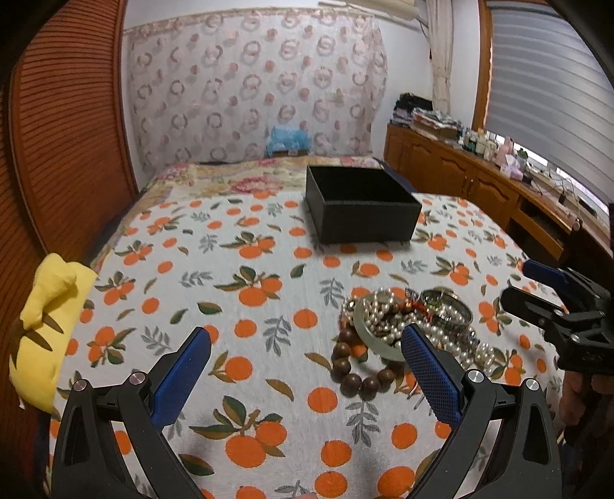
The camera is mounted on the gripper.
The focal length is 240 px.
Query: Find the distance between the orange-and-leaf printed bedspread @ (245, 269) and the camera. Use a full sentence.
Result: From the lens, the orange-and-leaf printed bedspread @ (245, 269) is about 24.6 centimetres away.
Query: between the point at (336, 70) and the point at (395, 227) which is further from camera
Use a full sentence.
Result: Checking the point at (336, 70) against the point at (395, 227), the farther from the camera turns out to be the point at (336, 70).
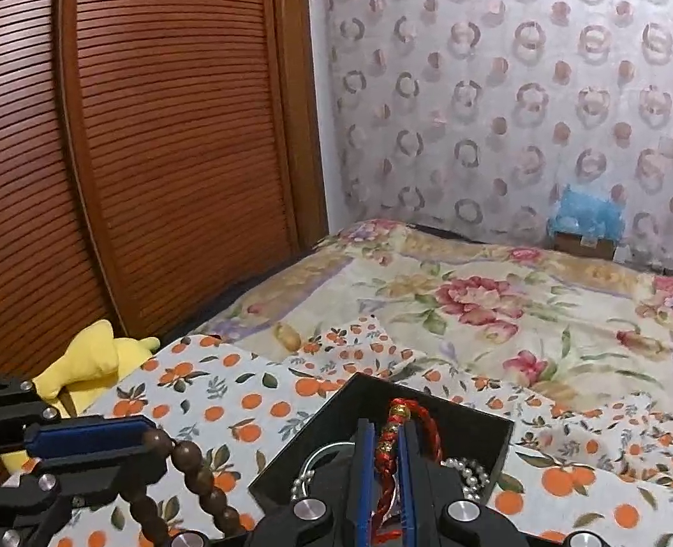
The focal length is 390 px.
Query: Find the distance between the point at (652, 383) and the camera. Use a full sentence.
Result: From the lens, the point at (652, 383) is about 61.8 centimetres away.
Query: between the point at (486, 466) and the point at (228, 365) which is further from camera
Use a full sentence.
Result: Checking the point at (486, 466) against the point at (228, 365), the farther from the camera turns out to be the point at (228, 365).
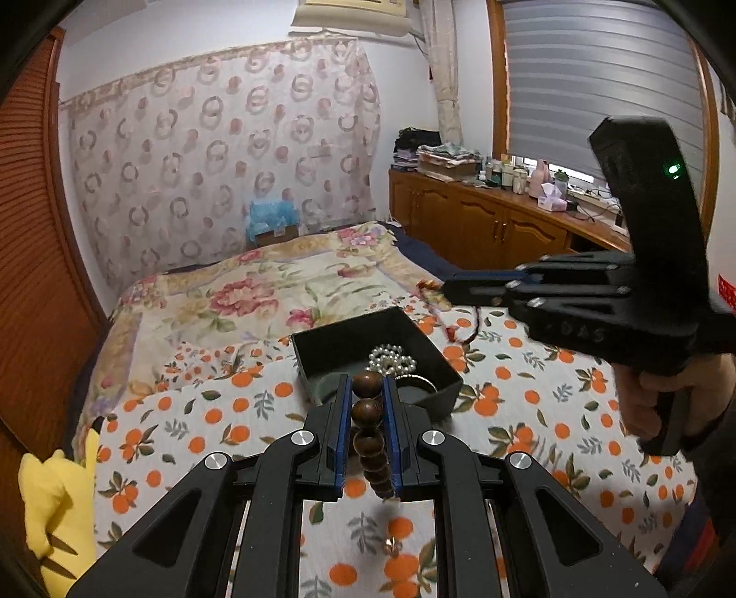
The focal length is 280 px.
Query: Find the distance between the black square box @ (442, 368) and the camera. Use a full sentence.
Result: From the lens, the black square box @ (442, 368) is about 26.5 centimetres away.
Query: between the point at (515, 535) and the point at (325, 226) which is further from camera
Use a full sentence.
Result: Checking the point at (515, 535) against the point at (325, 226), the farther from the camera turns out to be the point at (325, 226).
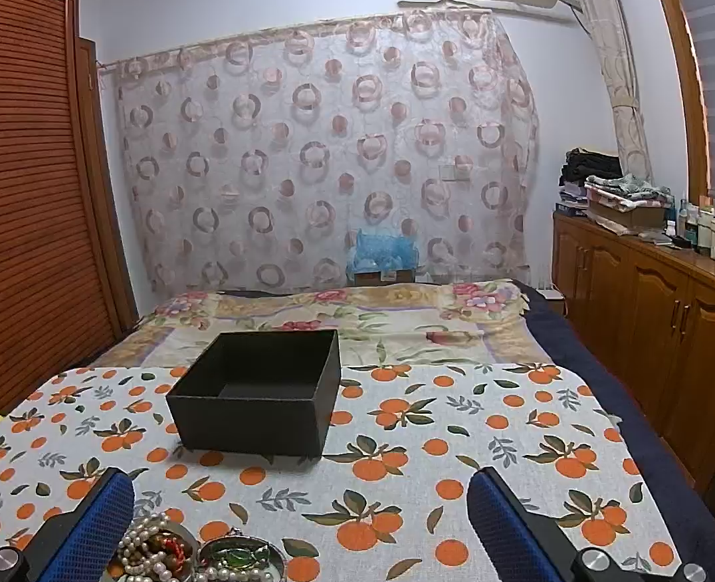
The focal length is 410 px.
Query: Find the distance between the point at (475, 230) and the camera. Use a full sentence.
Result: From the lens, the point at (475, 230) is about 214.8 centimetres away.
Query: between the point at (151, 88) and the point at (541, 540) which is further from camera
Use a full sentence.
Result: Checking the point at (151, 88) against the point at (541, 540), the farther from the camera turns out to be the point at (151, 88).
